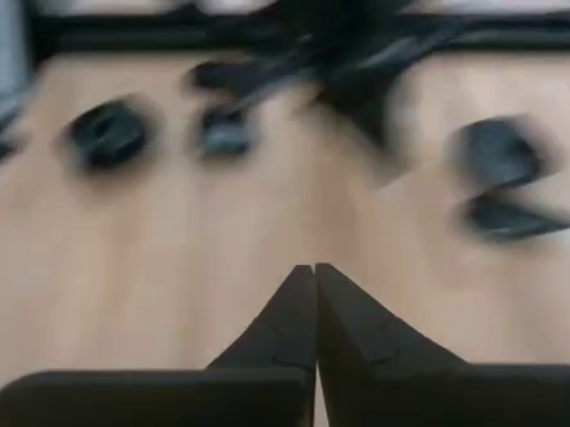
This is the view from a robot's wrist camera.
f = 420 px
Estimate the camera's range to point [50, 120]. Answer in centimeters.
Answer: approx. 43.1cm
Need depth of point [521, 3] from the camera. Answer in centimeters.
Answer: approx. 59.8cm
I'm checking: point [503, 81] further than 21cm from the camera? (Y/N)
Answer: Y
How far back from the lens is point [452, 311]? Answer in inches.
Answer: approx. 12.7in
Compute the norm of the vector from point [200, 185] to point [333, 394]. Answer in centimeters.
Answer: approx. 32.3cm
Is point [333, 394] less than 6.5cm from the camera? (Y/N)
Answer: N
